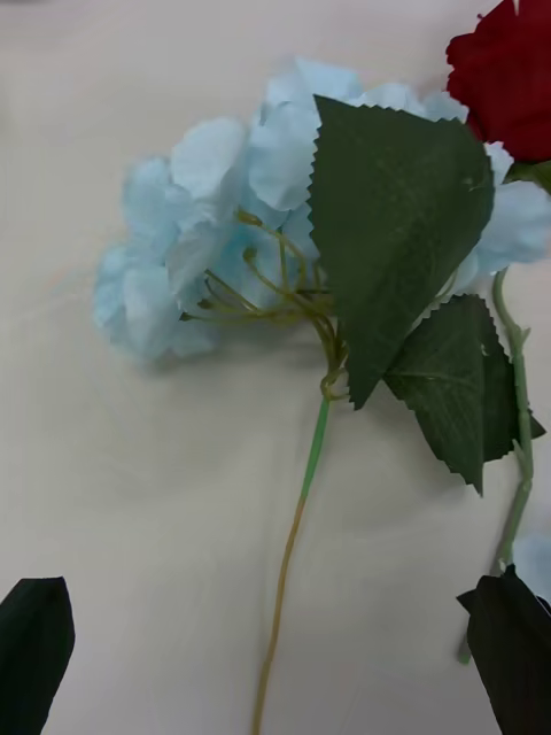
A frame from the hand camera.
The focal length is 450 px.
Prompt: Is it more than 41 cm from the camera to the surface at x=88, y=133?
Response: no

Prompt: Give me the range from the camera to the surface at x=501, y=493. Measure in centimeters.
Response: 22.8 cm

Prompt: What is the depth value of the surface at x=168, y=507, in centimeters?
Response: 19.9 cm

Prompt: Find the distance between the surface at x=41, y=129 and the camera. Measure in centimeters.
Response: 19.3 cm

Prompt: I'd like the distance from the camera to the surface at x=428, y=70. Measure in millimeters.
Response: 226 mm

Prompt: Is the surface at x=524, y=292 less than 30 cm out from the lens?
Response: yes

